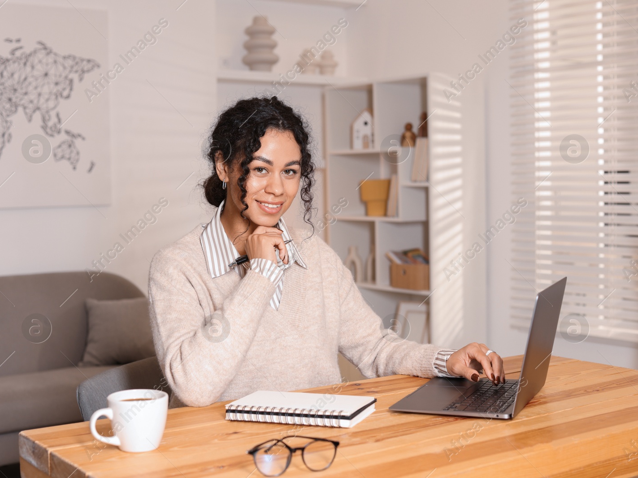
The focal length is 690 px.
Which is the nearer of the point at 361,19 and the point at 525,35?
the point at 525,35

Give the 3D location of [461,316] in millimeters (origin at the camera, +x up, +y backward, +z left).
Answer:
(-428, -3787, -779)

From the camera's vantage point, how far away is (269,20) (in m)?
4.47

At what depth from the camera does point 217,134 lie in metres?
1.71

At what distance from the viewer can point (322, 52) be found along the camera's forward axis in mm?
4658

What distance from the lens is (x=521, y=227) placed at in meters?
3.66

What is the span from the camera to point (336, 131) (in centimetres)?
446

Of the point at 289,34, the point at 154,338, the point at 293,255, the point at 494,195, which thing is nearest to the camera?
the point at 154,338

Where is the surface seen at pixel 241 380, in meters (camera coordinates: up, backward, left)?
(-0.33, -1.59, 0.18)

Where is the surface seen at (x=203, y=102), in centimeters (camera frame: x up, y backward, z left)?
(81, -408, 69)

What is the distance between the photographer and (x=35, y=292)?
3.40 m

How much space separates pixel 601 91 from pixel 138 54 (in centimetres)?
246

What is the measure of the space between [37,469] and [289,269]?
0.82 meters

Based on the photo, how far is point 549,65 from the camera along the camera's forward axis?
351 centimetres

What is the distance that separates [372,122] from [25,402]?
2608 mm

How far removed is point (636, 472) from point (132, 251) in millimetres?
3133

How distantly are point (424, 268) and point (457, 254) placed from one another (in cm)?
21

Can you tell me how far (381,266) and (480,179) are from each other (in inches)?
32.2

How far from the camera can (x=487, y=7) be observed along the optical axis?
3819 millimetres

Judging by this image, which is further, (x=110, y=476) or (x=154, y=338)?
(x=154, y=338)

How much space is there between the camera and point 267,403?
121 centimetres

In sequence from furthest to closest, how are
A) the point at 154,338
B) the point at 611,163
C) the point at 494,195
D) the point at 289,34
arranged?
the point at 289,34
the point at 494,195
the point at 611,163
the point at 154,338
